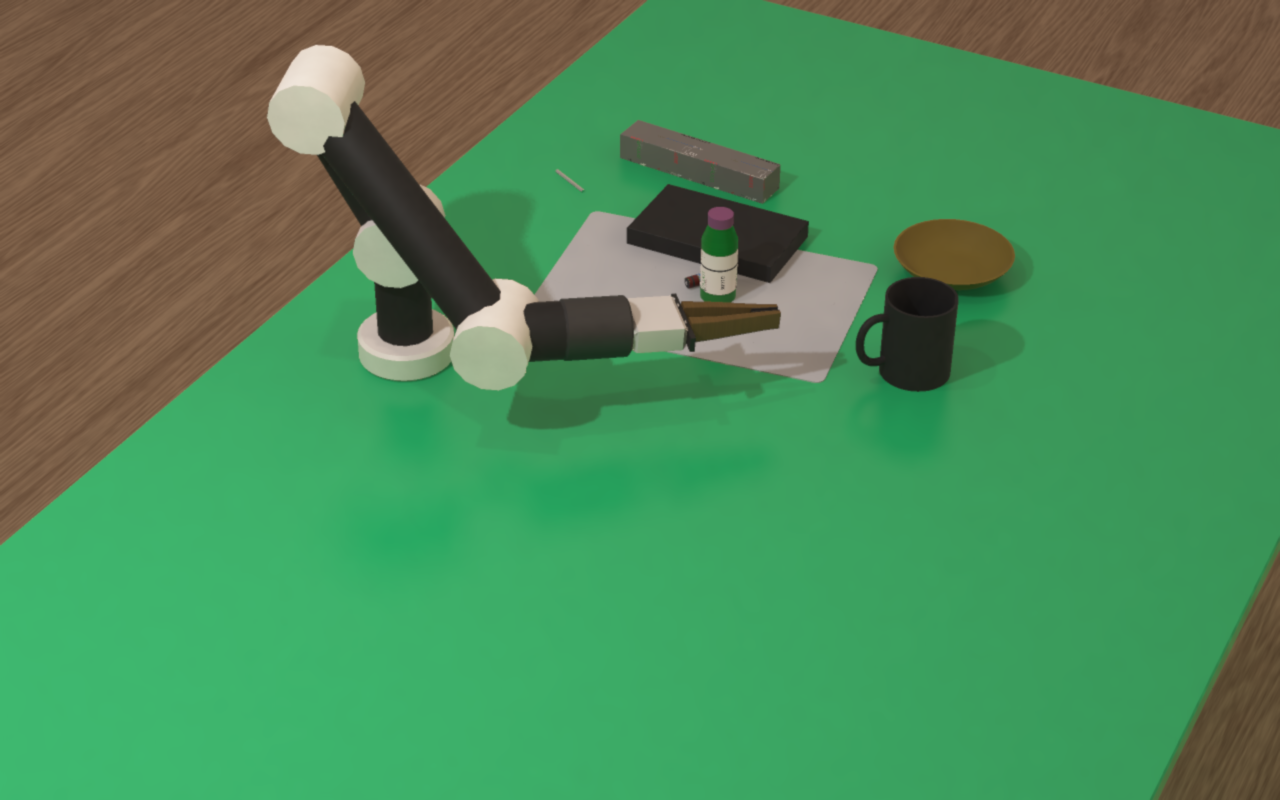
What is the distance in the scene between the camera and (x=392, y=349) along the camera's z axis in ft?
8.544

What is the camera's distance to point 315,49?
247.4 cm

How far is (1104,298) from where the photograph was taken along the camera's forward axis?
9.071ft

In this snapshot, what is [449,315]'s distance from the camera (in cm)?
246.1

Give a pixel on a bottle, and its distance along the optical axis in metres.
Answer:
[719,257], 2.701 metres

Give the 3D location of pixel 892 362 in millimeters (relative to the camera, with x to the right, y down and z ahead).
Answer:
(286, -42, 2601)

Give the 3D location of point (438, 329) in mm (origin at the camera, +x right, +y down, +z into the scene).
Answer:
(-231, -81, 2637)

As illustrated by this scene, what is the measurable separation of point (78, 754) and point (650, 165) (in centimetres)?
119.4

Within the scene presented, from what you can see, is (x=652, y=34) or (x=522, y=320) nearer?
(x=522, y=320)

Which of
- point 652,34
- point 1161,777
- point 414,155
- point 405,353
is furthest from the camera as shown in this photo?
point 414,155

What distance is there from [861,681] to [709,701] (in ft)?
0.495

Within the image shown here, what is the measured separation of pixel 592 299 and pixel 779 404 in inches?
10.13

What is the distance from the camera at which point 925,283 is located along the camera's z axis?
8.578 feet

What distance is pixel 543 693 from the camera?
2.209 metres

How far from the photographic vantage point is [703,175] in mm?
2957

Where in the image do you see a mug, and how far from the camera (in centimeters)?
[914,334], 256.3 centimeters

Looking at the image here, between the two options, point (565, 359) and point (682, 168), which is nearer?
point (565, 359)

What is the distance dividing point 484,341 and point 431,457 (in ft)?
0.516

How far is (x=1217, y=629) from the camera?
229.2cm
